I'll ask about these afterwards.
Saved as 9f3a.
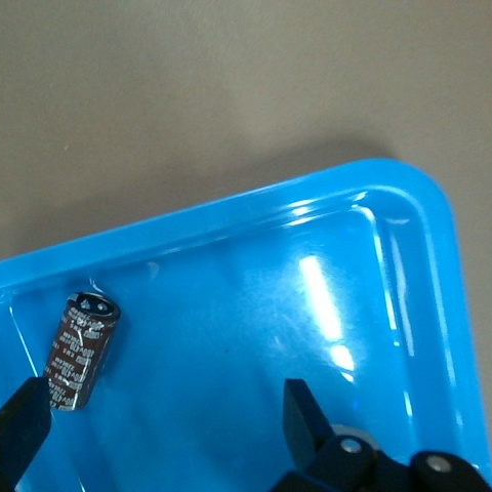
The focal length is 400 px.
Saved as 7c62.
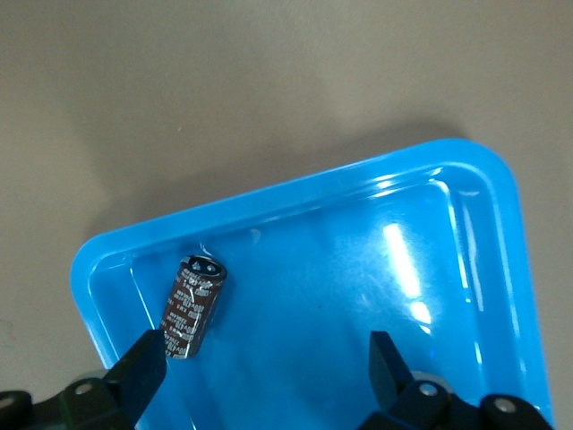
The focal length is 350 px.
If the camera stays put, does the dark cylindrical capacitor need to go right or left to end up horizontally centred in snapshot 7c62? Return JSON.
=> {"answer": "right"}
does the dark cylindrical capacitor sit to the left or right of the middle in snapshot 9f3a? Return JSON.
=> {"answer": "left"}
